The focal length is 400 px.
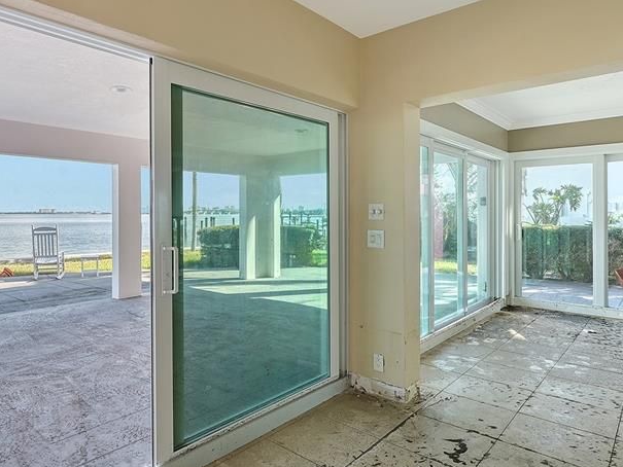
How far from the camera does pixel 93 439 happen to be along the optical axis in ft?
7.45

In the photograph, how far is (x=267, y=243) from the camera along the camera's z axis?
8.64 ft

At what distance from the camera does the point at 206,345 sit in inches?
86.2

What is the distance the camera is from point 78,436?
7.50 feet

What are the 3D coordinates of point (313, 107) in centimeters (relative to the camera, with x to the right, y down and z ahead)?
(-2, -90, 287)

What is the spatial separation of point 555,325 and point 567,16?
4261 mm

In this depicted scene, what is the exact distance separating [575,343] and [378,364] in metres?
2.85

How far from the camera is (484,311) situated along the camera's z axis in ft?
19.2

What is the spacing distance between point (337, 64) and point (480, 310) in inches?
159

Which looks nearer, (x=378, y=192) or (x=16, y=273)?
(x=378, y=192)

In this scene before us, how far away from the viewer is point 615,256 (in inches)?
244

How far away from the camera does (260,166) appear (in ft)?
8.36

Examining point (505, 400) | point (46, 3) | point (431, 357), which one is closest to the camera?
point (46, 3)

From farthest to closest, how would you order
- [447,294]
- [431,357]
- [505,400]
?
[447,294] > [431,357] > [505,400]

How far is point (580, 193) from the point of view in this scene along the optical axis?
6.33 metres

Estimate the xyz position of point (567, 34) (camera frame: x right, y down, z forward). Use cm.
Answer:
(132, -108, 245)

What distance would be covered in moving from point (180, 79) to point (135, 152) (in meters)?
4.78

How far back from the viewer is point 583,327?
18.6 ft

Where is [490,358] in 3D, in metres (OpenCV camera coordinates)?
(1.59, 1.15, 4.30)

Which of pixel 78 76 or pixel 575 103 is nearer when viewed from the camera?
pixel 78 76

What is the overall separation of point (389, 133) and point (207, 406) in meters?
2.16

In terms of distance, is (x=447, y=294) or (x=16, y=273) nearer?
(x=447, y=294)

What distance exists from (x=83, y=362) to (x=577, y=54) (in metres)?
4.20
